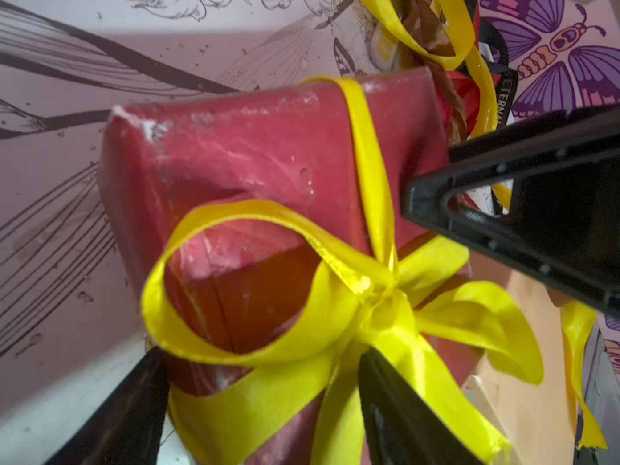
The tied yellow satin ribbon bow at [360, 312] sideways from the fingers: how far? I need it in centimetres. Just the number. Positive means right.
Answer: 2.8
